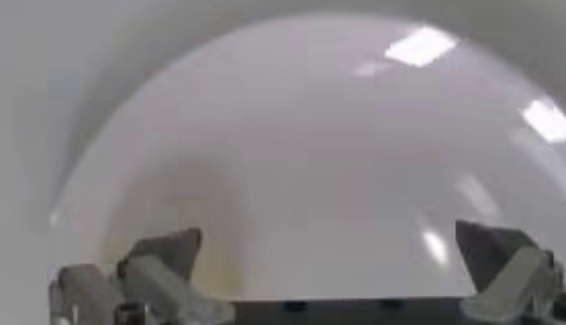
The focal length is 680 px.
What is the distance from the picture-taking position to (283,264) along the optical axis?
14.73 inches

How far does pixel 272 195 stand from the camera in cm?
37.0

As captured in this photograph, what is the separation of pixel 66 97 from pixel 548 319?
292 mm

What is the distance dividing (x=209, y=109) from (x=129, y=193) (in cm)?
6.1

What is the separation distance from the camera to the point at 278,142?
1.198 ft

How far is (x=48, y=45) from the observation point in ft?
1.225

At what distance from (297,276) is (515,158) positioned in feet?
0.440

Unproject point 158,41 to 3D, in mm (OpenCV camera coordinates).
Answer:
(-69, -67, 373)

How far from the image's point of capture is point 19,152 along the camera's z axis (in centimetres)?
37.7

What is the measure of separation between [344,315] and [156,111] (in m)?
0.210

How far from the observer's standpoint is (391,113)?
35.9 centimetres

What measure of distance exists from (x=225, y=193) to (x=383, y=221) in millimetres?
87

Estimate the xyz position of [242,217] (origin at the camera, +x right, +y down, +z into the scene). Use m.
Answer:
(-0.022, 0.029, 0.371)

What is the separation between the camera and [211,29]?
372 millimetres

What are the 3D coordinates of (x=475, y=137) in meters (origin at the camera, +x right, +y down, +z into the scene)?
(0.103, -0.013, 0.357)

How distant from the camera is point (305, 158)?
0.366 m

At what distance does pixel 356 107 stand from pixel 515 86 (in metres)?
0.084

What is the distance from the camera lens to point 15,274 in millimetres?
381
